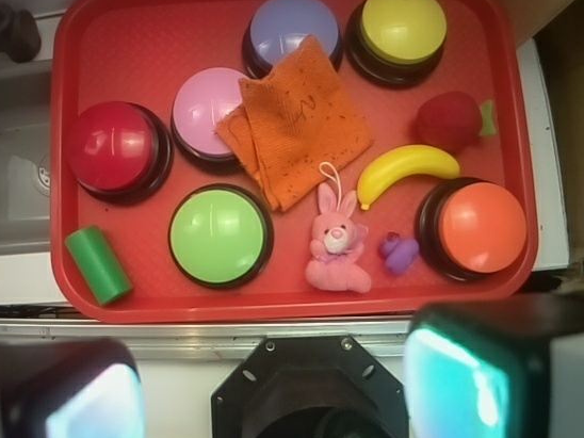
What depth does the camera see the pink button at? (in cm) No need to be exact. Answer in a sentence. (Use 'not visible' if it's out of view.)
From where the picture was taken, the pink button is about 27 centimetres away.
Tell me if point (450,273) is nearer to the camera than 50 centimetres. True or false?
true
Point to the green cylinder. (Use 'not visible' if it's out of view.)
(97,263)
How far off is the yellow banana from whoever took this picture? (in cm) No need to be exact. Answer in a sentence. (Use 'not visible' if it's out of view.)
Seen from the camera, the yellow banana lies at a depth of 29 centimetres.
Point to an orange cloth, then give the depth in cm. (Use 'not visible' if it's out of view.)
(296,117), 27 centimetres
